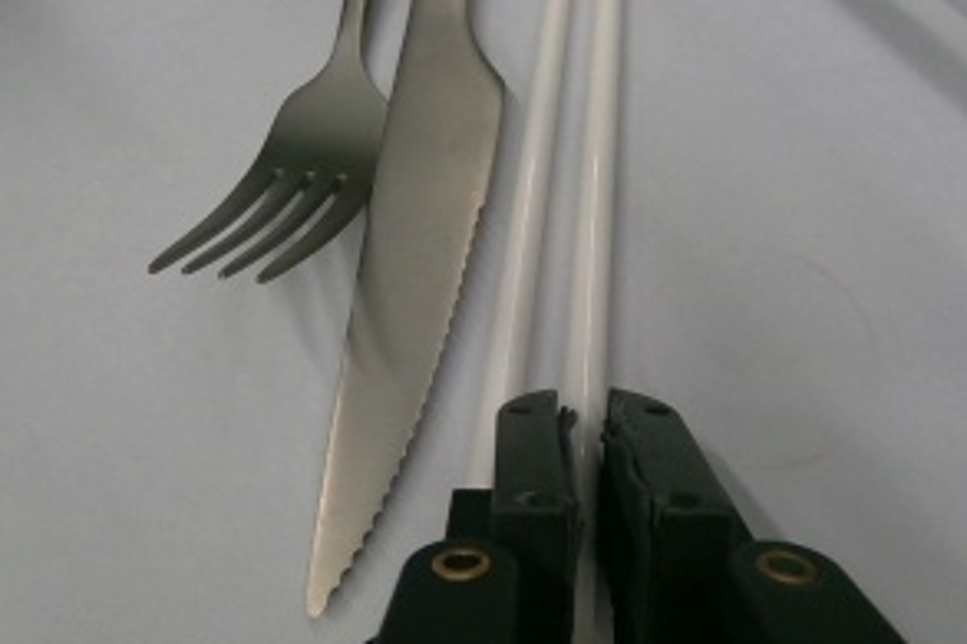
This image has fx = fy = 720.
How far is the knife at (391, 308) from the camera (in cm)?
12.4
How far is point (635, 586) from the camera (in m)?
0.076
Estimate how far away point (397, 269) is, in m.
0.121
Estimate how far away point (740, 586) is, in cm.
6.6
